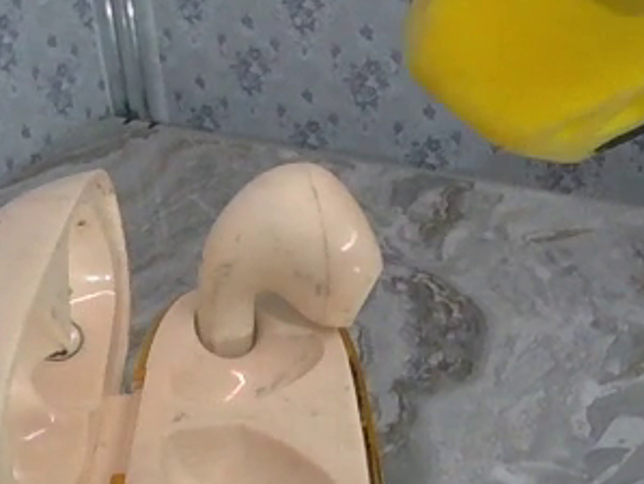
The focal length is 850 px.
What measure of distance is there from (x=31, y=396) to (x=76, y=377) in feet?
0.05

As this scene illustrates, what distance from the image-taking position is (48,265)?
70 millimetres

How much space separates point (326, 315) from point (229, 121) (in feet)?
2.53

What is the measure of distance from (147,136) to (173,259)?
0.21 meters

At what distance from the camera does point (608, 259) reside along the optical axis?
572 mm

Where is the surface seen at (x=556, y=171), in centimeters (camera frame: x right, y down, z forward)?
(19.1, -5.8, 72.3)

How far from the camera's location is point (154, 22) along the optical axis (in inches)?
32.17

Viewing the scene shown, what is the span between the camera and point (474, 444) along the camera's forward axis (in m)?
0.43

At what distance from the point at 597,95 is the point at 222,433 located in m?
0.06

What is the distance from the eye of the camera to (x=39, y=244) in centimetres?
7.2

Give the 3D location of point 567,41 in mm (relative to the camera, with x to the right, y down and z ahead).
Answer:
(27, -22, 98)

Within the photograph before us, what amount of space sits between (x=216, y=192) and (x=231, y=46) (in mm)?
195

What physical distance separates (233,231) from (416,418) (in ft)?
1.25

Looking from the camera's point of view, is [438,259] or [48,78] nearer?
[438,259]

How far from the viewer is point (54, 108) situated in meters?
0.77

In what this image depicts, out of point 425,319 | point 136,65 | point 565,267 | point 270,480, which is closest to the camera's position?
point 270,480

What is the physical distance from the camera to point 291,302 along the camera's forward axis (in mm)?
85

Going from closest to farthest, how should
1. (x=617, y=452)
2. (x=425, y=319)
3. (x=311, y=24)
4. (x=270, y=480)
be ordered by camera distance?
(x=270, y=480) → (x=617, y=452) → (x=425, y=319) → (x=311, y=24)

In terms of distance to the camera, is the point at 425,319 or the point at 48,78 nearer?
the point at 425,319

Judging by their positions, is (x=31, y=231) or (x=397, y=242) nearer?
(x=31, y=231)

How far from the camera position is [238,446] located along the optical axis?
7.4cm

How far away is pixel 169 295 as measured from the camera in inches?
21.57

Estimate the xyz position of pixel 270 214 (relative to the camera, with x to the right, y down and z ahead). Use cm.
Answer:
(-0.5, -0.3, 8.5)
